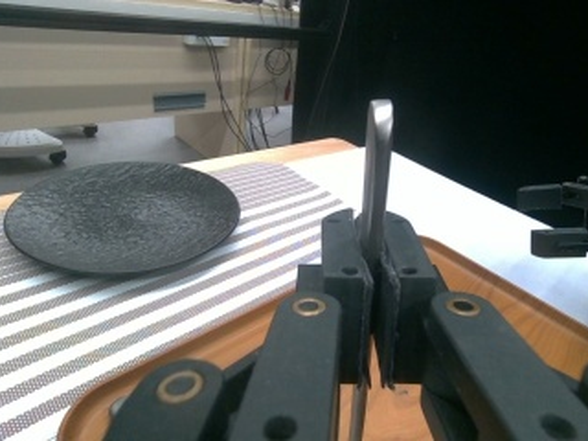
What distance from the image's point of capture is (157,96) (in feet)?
4.96

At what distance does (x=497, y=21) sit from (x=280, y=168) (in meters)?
0.97

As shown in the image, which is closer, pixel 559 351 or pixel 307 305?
pixel 307 305

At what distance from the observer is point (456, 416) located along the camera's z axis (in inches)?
2.61

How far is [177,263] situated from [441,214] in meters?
0.36

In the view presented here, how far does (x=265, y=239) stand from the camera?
425 mm

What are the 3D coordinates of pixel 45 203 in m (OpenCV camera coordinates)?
(-0.240, -0.017, 0.401)

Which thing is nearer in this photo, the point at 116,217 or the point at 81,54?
the point at 116,217

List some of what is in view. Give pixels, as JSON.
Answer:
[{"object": "tray", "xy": [497, 304]}]

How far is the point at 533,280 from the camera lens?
1.388 ft

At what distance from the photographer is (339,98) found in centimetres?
158.3

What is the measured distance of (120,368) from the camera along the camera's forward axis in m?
0.28

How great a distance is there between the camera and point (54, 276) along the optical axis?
0.34m

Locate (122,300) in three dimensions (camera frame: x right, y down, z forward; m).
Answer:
(-0.137, 0.064, 0.329)

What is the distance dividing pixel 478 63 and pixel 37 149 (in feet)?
5.61

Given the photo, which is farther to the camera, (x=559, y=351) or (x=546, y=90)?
(x=546, y=90)

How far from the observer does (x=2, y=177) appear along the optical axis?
1.63m

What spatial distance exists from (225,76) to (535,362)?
1720 mm
